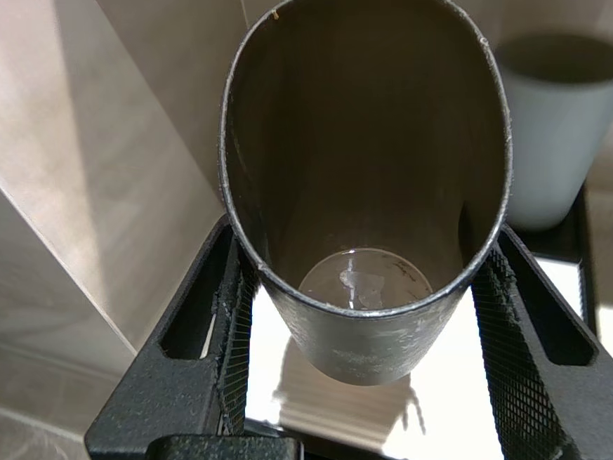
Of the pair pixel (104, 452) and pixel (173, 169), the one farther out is pixel (173, 169).
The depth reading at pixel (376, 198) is 5.2 inches.
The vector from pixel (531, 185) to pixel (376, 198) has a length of 7.2 inches.
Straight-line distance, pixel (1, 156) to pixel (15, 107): 0.9 inches.
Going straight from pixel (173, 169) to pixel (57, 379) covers 9.6 inches.
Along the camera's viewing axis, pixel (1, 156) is 7.7 inches out.
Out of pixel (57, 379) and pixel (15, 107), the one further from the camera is pixel (57, 379).
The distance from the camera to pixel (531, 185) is 10.8 inches.
